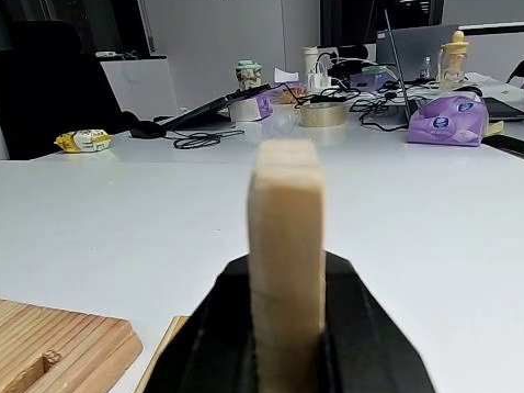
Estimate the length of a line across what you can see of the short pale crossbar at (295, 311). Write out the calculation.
True size ~ 1.4 cm
Opposite edges: (251, 311), (325, 311)
Size in the image = 325 - 251 = 74 px
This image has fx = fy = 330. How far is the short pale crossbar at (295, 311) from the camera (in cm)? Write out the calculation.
Depth = focal length * true size / size in the image = 330 * 1.4 / 74 = 6.2 cm
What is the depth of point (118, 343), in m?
0.178
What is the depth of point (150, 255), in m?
0.274
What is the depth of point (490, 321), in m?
0.185
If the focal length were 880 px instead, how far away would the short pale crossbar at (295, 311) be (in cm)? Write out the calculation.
Depth = focal length * true size / size in the image = 880 * 1.4 / 74 = 16.6 cm
